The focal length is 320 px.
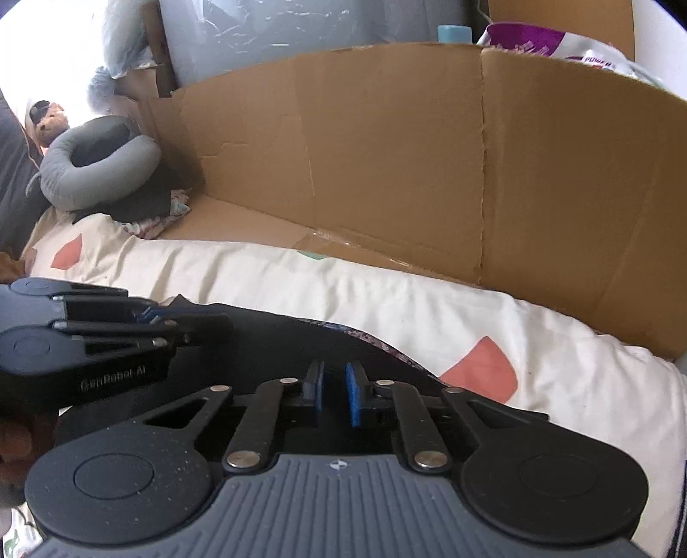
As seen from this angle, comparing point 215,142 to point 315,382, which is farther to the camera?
point 215,142

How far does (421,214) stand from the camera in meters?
0.277

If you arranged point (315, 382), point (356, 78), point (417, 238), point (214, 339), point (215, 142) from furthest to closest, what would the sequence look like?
point (215, 142)
point (417, 238)
point (356, 78)
point (214, 339)
point (315, 382)

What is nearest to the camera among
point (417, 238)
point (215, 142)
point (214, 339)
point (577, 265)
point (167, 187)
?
point (214, 339)

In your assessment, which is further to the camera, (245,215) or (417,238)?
(245,215)

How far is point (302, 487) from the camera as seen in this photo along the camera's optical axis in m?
0.048

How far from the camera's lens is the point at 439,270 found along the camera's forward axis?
0.305 meters

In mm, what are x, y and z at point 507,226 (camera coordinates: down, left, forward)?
(-51, -129, 221)

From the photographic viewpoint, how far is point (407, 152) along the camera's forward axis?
245 millimetres

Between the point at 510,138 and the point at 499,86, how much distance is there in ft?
0.121

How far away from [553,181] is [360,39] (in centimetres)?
24.2

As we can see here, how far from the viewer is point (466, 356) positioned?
21.7cm

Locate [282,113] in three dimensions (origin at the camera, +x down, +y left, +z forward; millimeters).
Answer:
(-203, 67, 316)

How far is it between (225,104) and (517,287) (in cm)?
42.4

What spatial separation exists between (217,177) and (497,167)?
0.458 m

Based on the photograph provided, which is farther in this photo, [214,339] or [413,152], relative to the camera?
[413,152]

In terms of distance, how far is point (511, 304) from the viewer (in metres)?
0.232

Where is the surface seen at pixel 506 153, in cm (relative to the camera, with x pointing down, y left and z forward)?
(-9.3, -11.0, 17.8)

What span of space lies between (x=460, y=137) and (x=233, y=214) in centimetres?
37.9

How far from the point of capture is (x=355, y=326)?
258 mm

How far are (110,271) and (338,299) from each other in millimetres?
344

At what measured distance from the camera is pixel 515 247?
0.228 m

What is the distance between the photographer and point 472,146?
0.196 metres
